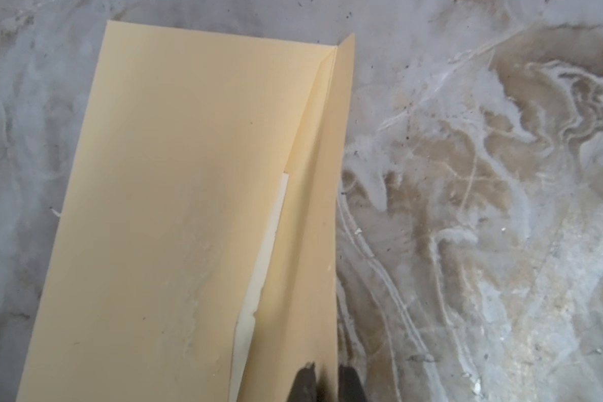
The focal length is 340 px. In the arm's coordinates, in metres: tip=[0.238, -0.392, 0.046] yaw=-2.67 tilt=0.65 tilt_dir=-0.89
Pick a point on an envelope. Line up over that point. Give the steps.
Envelope: at (196, 223)
Going straight down, the gripper lands at: (341, 357)
Error right in the image ≈ -0.060 m
Error up in the image ≈ 0.048 m
Image right, in the arm's axes = (cos(yaw), sin(yaw)) = (cos(-2.67), sin(-2.67)) = (-0.891, -0.454)
Image up, in the arm's axes = (-sin(yaw), cos(yaw)) = (0.454, -0.891)
Move = error right · image right + error up · image up = -0.060 · (-0.891, -0.454) + 0.048 · (0.454, -0.891) = (0.075, -0.016) m
New position = tip + move = (0.238, -0.392) + (0.075, -0.016) = (0.313, -0.408) m
Length of the move = √(0.075² + (-0.016)²) = 0.077 m
Lined up to begin with (within 0.02 m)? 0.077 ≥ 0.02, so no
